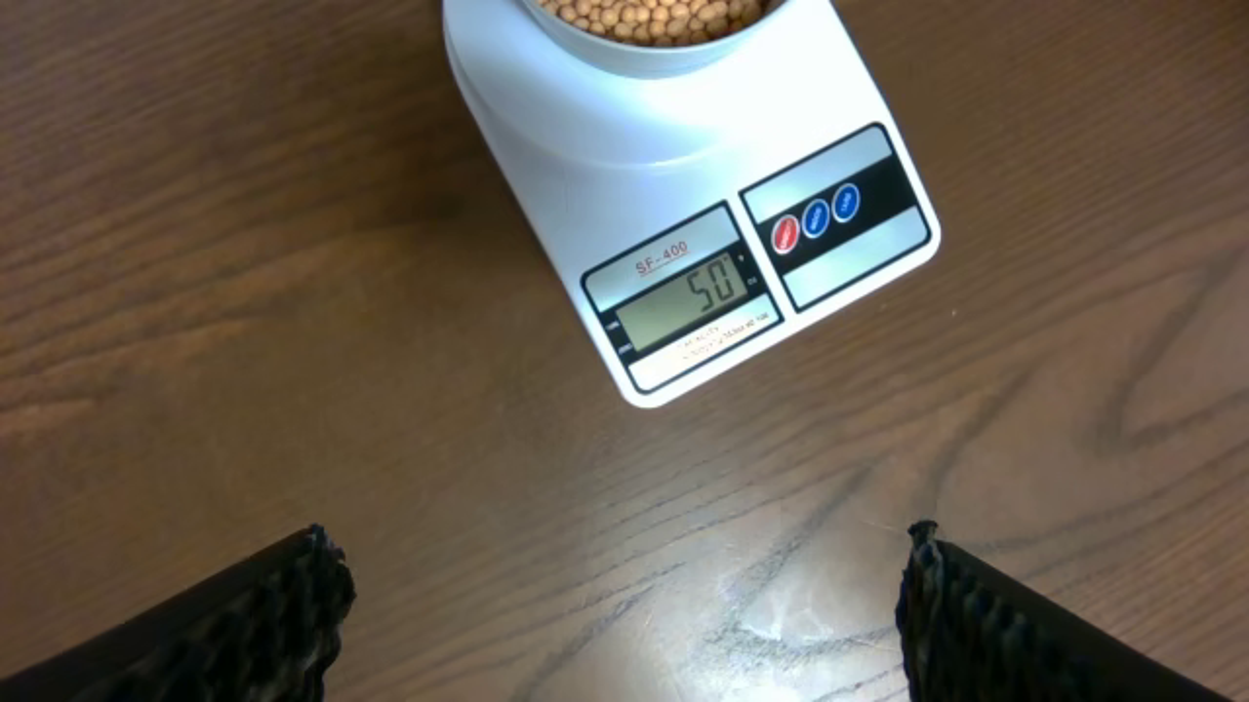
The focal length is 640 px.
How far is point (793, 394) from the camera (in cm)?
27.6
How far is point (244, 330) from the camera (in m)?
0.266
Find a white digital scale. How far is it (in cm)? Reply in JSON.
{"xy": [713, 176], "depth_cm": 25.4}
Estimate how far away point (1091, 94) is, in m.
0.287
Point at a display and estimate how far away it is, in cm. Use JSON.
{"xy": [709, 285], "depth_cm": 25.7}
